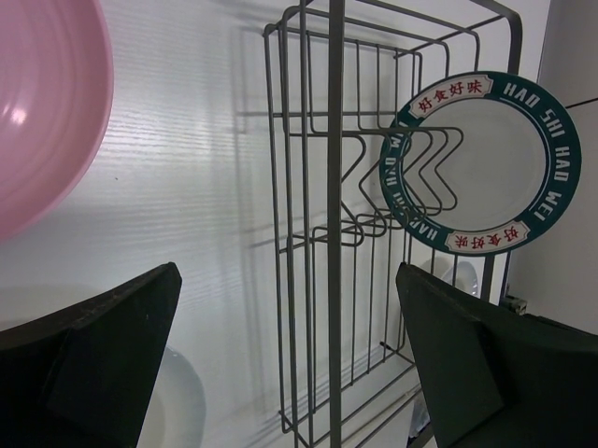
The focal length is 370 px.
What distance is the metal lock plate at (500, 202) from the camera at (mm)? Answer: no metal lock plate visible
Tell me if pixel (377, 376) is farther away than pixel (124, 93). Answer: yes
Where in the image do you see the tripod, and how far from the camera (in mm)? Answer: can't see any tripod
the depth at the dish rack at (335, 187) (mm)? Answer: 211 millimetres
